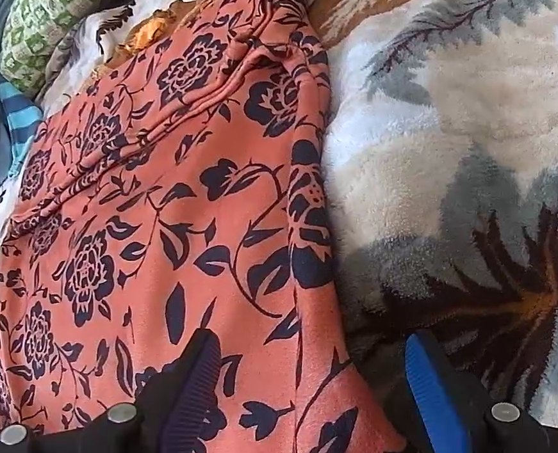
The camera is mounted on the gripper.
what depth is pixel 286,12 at 27.4 centimeters.
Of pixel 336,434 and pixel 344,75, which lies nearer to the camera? Pixel 336,434.
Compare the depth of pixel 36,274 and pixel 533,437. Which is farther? Pixel 36,274.
